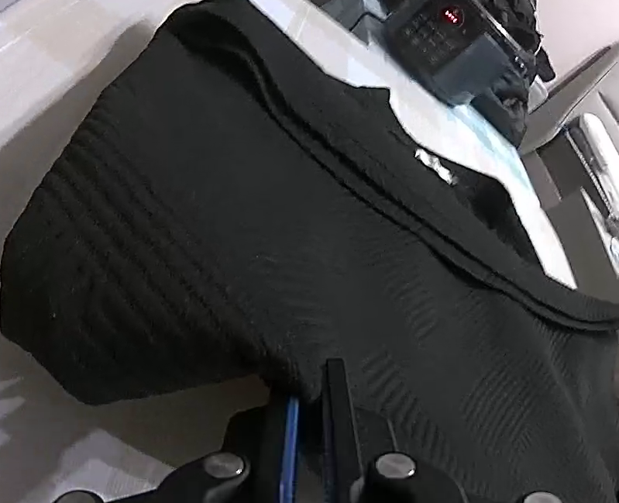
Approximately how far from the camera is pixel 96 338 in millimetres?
113

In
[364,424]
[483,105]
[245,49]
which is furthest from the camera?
[483,105]

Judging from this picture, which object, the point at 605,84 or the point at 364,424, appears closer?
the point at 364,424

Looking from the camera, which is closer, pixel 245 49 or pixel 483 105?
pixel 245 49

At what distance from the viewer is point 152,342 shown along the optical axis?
0.11 meters

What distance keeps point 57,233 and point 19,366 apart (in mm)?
67

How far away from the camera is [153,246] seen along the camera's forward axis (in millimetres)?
122

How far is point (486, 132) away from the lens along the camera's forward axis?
4.291ft

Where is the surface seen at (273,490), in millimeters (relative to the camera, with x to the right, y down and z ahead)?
(-6, 41, 76)

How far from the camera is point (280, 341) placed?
0.390ft

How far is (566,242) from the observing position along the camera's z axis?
36.31 inches

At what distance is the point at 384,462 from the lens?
0.08 meters

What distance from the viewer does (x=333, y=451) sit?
0.09 metres

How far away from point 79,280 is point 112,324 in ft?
0.05

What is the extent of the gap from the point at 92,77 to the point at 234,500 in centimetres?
26.1

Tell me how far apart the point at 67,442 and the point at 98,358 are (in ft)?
0.19

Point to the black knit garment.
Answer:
(208,194)

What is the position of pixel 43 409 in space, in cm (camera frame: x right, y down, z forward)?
(-9.5, 5.7, 14.5)
